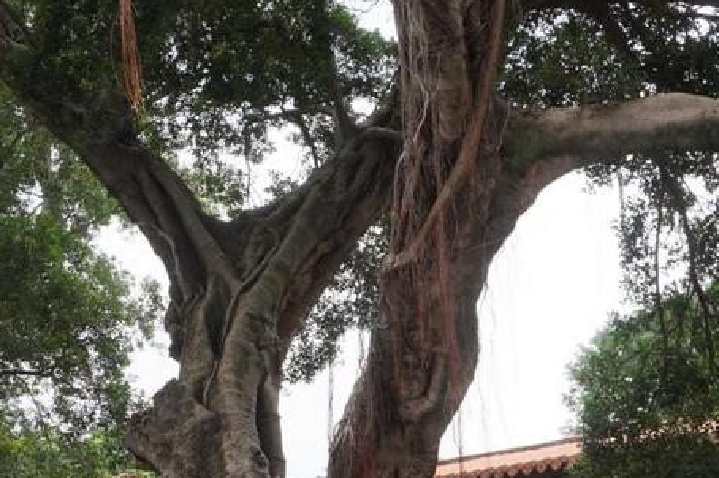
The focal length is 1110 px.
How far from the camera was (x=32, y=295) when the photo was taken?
484 inches

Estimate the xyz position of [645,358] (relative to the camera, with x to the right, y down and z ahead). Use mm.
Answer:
(2593, 1089, 10033)

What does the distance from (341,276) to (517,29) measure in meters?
4.11

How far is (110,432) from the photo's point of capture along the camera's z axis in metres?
15.0

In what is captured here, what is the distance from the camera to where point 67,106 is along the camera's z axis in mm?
8834

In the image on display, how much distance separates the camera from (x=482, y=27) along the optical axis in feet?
17.1

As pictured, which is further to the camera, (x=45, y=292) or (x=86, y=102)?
(x=45, y=292)

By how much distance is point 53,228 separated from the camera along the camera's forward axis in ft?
42.2

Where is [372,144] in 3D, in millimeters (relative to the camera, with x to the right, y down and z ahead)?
(104, -722, 8694)

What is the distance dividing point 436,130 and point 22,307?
846 cm

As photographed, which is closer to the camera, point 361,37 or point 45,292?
point 361,37

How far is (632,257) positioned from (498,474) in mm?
3177

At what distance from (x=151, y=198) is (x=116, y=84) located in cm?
130

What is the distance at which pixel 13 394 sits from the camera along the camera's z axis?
1380cm

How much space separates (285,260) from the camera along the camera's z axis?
28.8 feet

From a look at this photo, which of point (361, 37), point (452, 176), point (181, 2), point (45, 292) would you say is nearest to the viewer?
point (452, 176)

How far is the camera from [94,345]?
45.9ft

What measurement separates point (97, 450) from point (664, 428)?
8.87m

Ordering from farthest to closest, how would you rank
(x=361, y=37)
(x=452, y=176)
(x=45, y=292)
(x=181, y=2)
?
(x=45, y=292), (x=361, y=37), (x=181, y=2), (x=452, y=176)

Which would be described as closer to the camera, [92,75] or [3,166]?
[92,75]

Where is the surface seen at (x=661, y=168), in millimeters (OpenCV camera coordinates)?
(2355, -543, 8744)

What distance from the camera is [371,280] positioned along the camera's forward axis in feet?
39.2

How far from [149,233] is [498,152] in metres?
4.60
